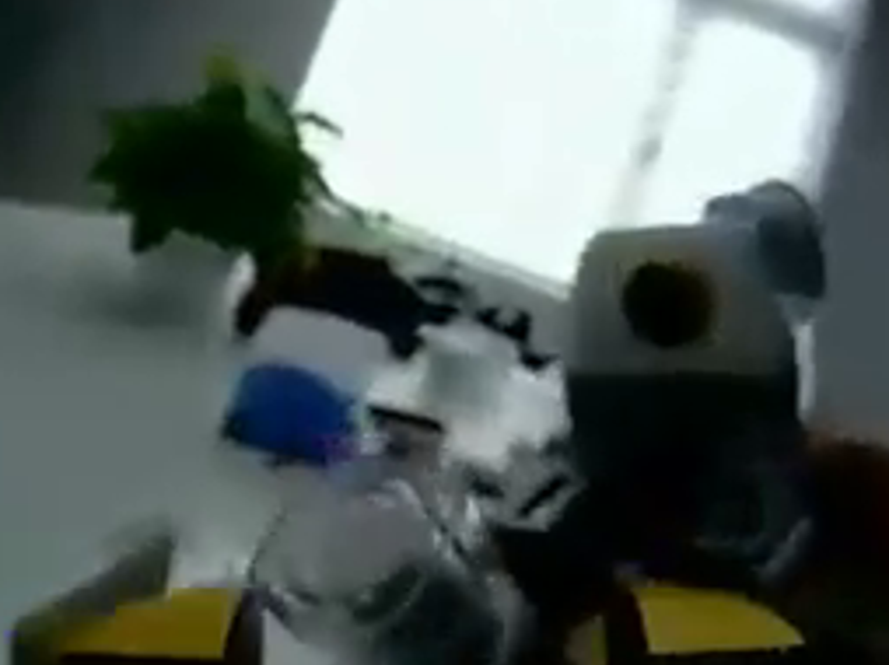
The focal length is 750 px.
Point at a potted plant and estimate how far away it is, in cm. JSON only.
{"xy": [211, 173], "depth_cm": 96.0}
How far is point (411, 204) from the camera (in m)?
2.35
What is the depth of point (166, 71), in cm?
249.0
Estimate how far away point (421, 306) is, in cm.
149.0
